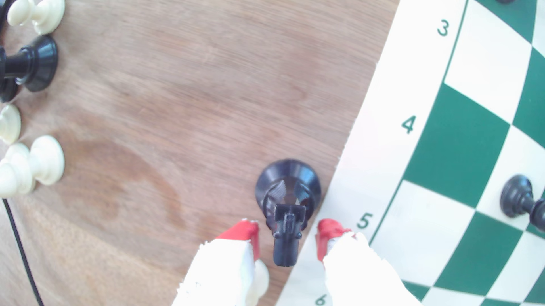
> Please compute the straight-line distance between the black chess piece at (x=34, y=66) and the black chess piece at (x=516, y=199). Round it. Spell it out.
Twenty centimetres.
